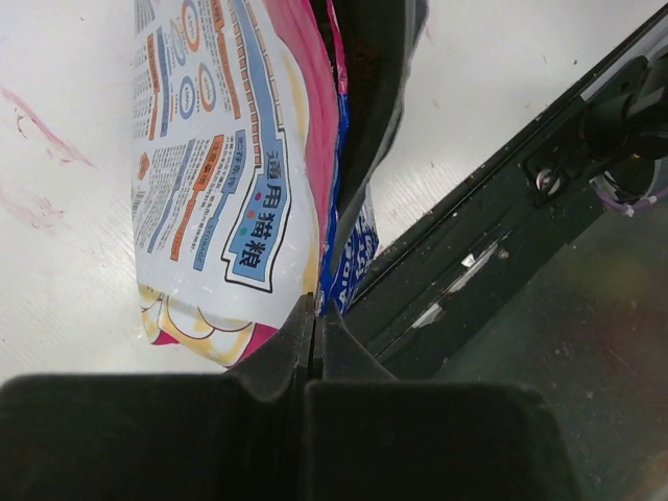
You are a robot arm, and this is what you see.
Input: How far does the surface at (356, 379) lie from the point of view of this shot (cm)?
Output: ~7.9 cm.
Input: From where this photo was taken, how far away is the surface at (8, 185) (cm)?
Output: ~37.4 cm.
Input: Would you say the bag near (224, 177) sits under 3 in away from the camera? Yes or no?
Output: No.
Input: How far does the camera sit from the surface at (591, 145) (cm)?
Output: ~45.9 cm.
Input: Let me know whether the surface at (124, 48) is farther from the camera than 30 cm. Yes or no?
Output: Yes.
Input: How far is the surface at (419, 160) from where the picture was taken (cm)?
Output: ~44.4 cm.
